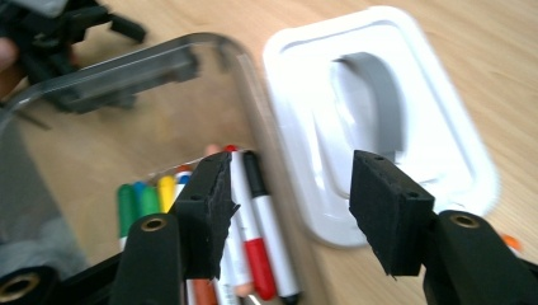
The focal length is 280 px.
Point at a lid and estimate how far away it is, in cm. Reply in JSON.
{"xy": [388, 117], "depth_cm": 22.7}
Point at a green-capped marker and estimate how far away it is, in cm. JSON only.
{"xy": [127, 212], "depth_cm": 23.3}
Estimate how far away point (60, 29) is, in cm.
26.4
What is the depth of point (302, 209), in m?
0.239
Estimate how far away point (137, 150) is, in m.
0.255
